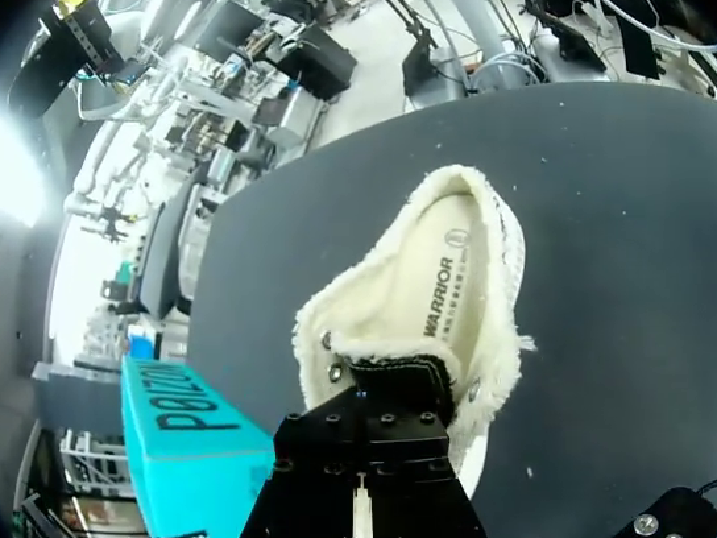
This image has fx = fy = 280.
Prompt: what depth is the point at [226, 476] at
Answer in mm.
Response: 199 millimeters

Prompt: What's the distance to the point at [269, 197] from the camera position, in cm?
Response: 42 centimeters

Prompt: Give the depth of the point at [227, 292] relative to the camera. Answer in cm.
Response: 43 centimeters

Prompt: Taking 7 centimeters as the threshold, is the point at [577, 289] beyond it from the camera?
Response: yes

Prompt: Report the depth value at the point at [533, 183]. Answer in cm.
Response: 17 centimeters

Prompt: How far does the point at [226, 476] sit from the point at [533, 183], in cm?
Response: 38 centimeters

